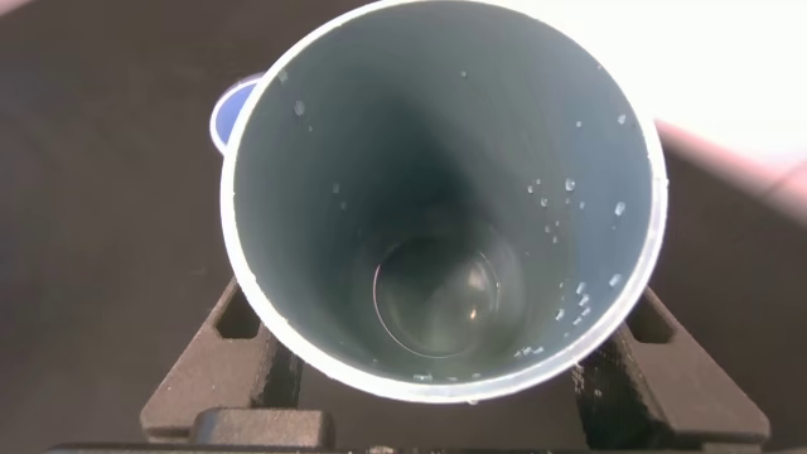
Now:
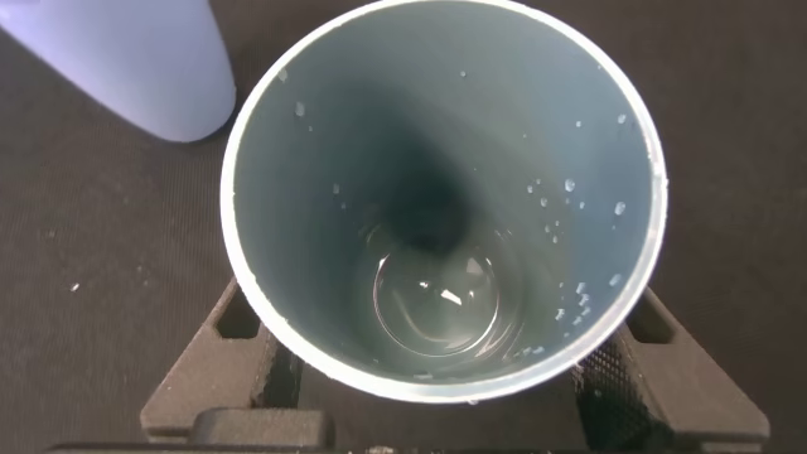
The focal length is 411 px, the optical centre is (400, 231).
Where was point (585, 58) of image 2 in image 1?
on the gripper
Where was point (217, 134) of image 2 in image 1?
hidden
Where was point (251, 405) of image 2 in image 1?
on the gripper
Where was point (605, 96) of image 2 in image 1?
on the gripper
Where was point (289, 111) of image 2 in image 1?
on the gripper
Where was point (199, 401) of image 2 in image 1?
on the gripper
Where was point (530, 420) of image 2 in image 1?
[489, 433]
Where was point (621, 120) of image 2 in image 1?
on the gripper
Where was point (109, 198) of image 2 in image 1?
hidden
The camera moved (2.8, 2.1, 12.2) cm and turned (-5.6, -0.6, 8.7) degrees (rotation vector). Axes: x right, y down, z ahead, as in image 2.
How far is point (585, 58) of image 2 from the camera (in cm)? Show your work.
In image 1: it moves with the camera, so can't triangulate
Depth by eye ≈ 8.5 cm
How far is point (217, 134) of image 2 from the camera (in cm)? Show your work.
In image 1: hidden, so can't triangulate
Depth by eye ≈ 22.7 cm
